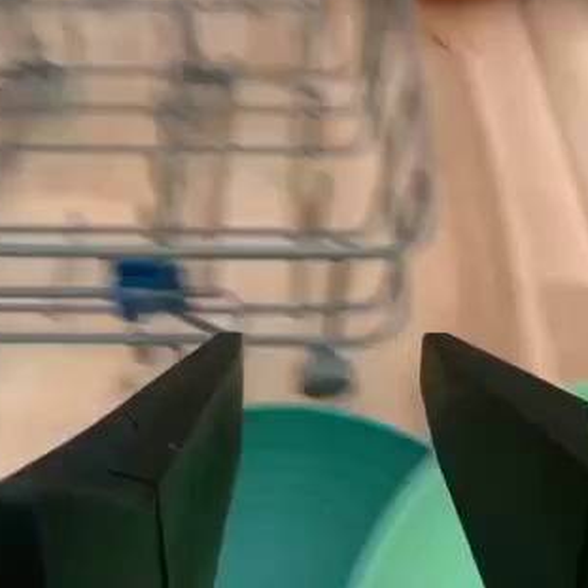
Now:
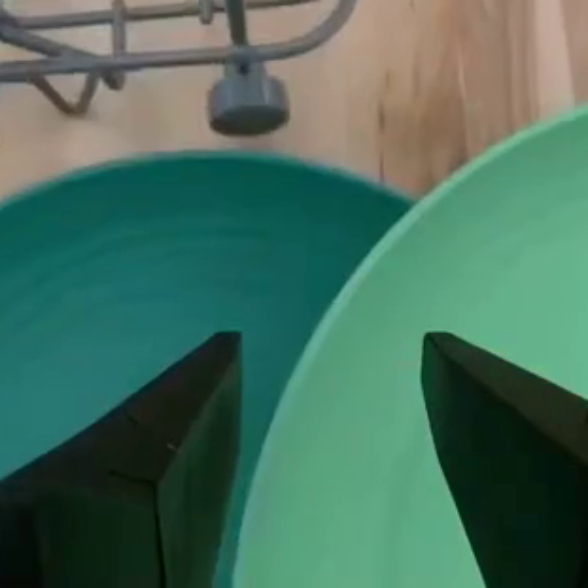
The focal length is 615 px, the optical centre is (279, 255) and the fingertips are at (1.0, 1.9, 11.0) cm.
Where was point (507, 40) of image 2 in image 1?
[509, 345]
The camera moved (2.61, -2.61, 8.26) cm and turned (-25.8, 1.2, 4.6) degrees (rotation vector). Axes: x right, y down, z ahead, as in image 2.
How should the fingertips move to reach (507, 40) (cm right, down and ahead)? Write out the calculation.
Same point in image 1: (509, 345)
Lens distortion: small
With the camera's turn undone = (509, 345) rotated by (25.8, -1.2, -4.6) degrees = (499, 43)
Disparity in x = 499 - 507 = -8 px, too small to triangulate
Depth: about 23.8 cm
Right of the camera = (x - centre x) * depth / focal length = (507 - 279) * 23.8 / 615 = 8.8 cm
Down from the camera = (y - centre y) * depth / focal length = (40 - 255) * 23.8 / 615 = -8.3 cm
Offset = (right, down, depth) - fingertips = (8.8, -8.3, 23.8) - (1.0, 1.9, 11.0) = (7.8, -10.2, 12.8) cm
If I closed now, would that point be between the fingertips? no
